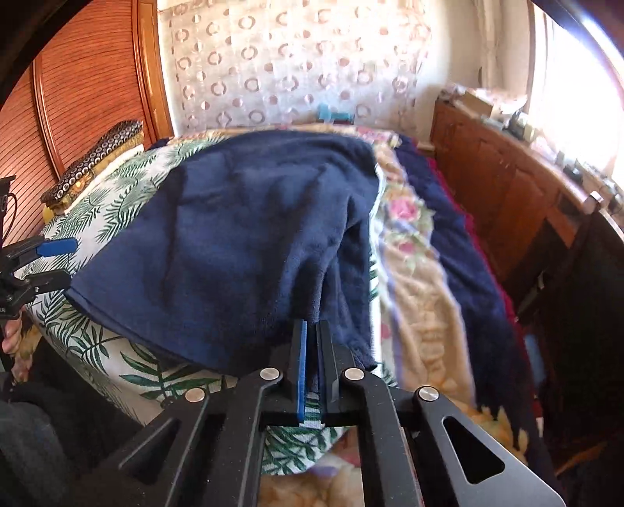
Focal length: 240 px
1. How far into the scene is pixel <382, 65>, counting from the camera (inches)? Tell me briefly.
The camera is 53.9 in from pixel <382, 65>.
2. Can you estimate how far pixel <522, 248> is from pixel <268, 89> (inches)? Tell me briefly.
Looks like 82.4 in.
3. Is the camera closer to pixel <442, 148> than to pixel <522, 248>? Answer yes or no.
no
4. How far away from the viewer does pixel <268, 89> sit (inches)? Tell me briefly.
It's about 64.5 in away.
